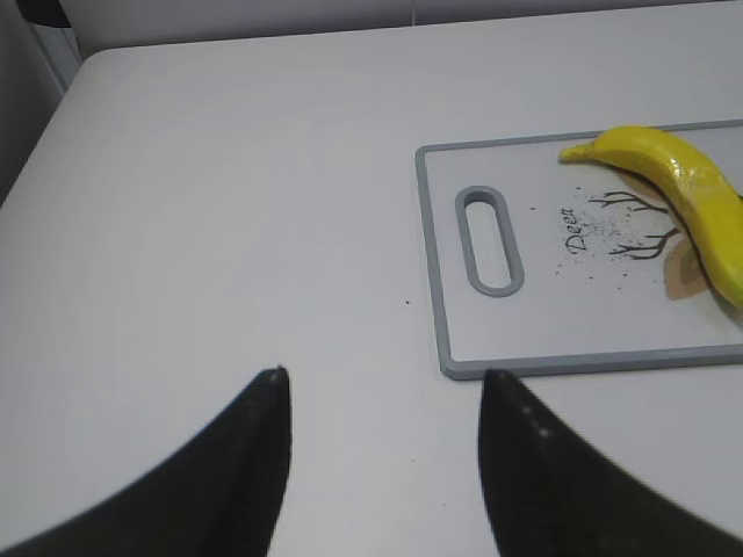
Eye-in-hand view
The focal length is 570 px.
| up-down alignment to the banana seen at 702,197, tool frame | down: 1.1 in |
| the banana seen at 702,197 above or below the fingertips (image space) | above |
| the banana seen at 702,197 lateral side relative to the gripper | right |
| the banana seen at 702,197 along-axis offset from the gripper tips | 11.7 in |
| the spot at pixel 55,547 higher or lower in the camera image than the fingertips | lower |
